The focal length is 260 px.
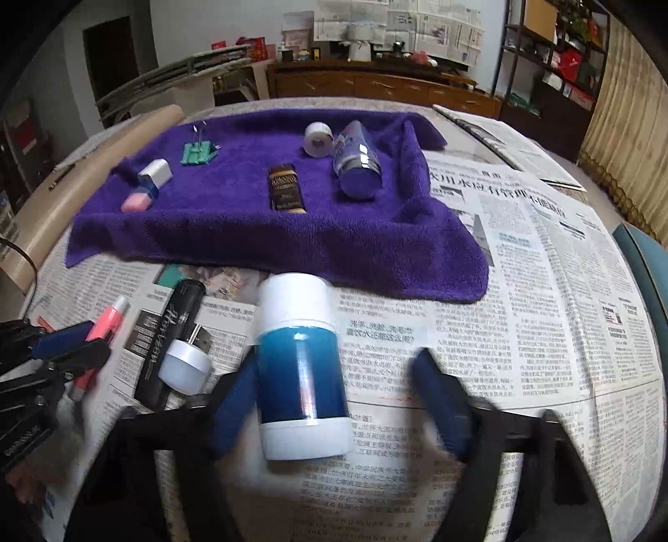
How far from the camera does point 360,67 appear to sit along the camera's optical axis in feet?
4.575

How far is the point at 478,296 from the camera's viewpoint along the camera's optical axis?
0.140 meters

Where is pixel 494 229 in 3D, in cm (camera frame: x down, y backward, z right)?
(-4.6, -18.2, 12.8)

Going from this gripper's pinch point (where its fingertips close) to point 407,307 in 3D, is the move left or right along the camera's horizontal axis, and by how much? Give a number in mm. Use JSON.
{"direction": "right", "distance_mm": 37}

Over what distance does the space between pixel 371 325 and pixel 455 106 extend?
6.976 ft

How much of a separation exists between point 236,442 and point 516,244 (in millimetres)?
234

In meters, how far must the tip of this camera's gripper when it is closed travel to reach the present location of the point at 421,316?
0.049

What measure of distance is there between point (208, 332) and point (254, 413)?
0.053 meters

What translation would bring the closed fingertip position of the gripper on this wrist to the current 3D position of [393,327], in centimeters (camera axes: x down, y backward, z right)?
(-1.4, -0.4, 2.8)

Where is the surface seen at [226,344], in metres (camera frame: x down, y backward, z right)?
(0.032, -0.126, -0.060)

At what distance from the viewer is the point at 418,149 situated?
18.6 cm

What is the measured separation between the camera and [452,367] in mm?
120

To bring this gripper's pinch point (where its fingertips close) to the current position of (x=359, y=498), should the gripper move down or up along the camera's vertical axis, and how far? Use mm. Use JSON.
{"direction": "down", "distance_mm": 57}

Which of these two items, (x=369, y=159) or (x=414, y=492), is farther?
(x=369, y=159)

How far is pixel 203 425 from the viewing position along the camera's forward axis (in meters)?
0.062

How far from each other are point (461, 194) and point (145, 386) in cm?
27.9

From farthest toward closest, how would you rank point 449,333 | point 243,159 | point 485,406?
point 243,159
point 449,333
point 485,406

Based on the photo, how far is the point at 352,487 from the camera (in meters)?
0.087

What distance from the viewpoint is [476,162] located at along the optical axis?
0.833ft

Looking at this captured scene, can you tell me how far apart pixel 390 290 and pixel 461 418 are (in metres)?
0.085

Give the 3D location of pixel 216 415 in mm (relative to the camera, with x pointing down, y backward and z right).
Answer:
(42, -67, -39)

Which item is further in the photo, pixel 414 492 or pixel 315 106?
pixel 315 106

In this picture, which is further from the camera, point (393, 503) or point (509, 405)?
point (509, 405)

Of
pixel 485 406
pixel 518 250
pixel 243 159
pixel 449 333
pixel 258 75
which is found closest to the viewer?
pixel 485 406

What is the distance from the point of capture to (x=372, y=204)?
0.186 m

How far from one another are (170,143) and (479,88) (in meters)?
2.422

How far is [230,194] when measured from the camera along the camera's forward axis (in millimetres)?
197
